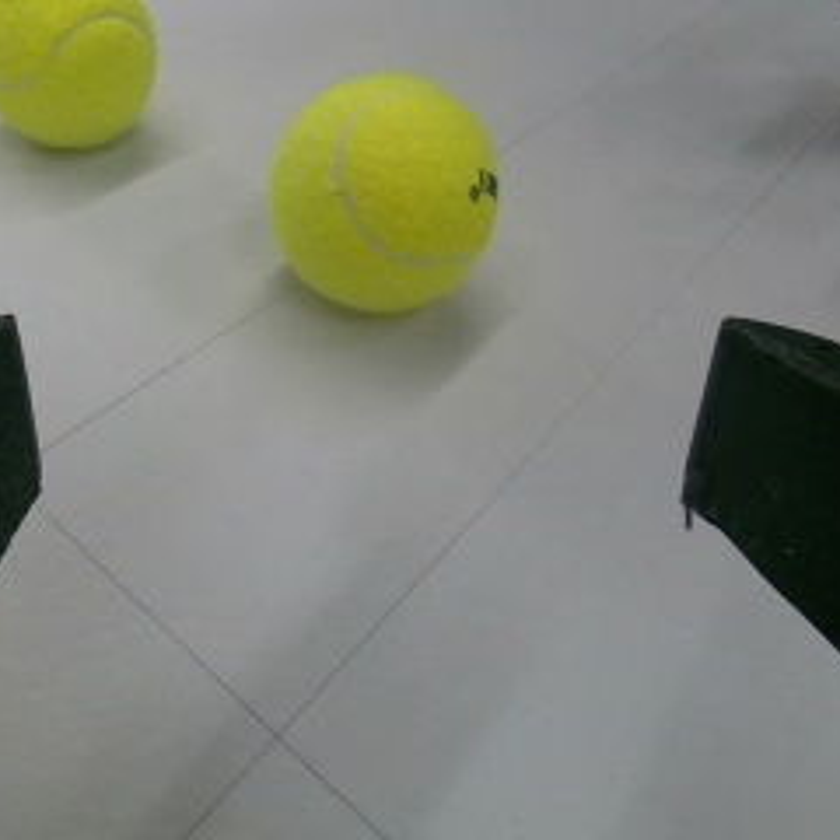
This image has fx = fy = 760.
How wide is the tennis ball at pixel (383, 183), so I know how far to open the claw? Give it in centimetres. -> ~6.2 cm.
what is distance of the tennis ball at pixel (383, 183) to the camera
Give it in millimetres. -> ~191 mm.
